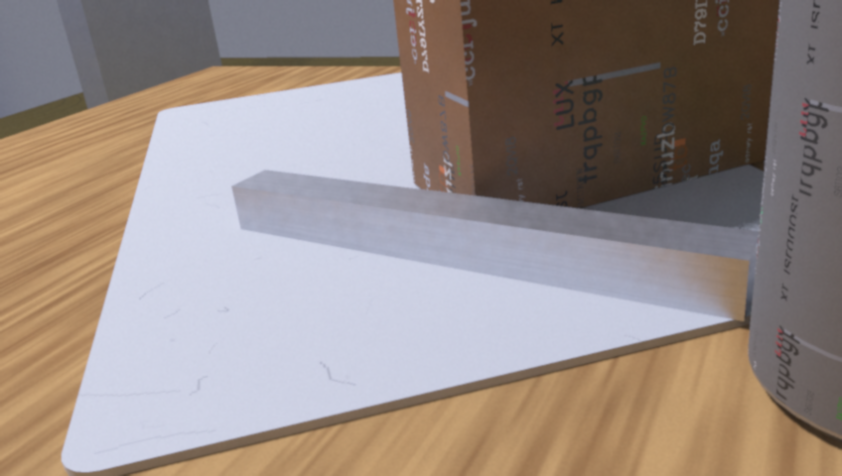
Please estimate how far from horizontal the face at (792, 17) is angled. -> 90°
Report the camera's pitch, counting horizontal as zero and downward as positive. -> 24°
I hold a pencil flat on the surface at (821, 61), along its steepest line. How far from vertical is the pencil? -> 0°
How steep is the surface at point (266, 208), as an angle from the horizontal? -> 90°
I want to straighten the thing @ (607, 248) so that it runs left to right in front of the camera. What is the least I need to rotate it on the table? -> 32°
